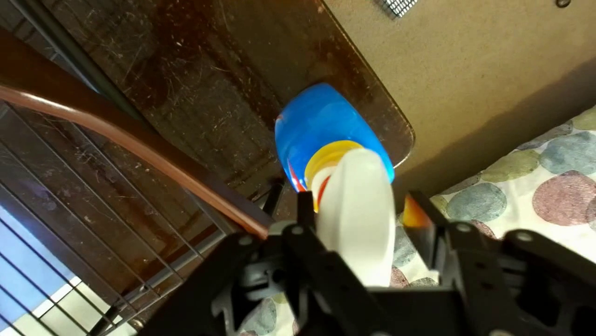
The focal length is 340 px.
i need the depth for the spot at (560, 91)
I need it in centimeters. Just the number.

112

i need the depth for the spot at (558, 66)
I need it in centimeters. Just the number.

109

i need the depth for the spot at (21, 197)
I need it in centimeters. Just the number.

47

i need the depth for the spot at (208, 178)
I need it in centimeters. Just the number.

25

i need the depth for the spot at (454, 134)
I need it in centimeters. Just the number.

120

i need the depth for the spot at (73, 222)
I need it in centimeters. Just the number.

47

